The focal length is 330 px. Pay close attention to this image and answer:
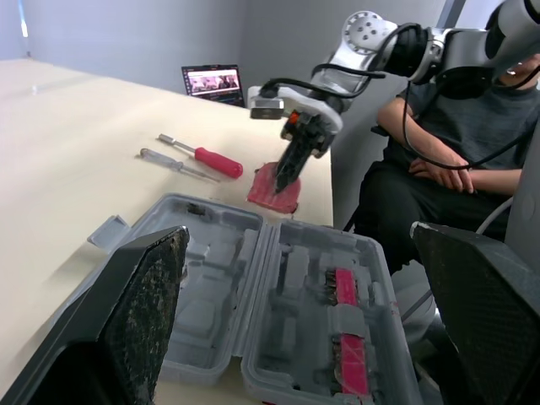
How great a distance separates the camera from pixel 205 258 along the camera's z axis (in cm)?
29.3

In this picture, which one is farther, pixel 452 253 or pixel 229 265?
pixel 229 265

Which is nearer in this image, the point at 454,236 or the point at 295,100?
the point at 454,236

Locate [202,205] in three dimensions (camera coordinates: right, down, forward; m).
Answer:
(-0.076, 0.003, 0.356)

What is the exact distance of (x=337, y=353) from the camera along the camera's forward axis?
0.233 metres

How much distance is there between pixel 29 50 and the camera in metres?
0.853

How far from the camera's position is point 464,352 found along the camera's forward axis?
7.6 cm

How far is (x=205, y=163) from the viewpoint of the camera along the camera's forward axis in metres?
0.475

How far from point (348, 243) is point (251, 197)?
122 millimetres

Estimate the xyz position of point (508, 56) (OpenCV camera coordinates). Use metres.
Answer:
(0.232, -0.145, 0.329)

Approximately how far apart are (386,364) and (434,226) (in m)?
0.184

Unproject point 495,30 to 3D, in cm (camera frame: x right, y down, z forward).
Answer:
(22.1, -17.2, 33.1)

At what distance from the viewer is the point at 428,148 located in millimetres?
943

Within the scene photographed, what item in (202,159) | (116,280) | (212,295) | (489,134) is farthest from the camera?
(489,134)

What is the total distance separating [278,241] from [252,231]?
1.12 inches

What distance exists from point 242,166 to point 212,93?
0.651 metres

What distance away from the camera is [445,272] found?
0.281ft

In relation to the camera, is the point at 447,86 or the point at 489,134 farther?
the point at 489,134

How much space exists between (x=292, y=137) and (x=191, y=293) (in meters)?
0.206

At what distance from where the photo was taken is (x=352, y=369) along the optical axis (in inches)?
8.65

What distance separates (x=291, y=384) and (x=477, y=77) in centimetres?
35.5

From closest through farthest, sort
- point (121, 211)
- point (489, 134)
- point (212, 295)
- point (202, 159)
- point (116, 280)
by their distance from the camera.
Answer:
point (116, 280), point (212, 295), point (121, 211), point (202, 159), point (489, 134)

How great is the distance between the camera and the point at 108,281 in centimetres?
6.5
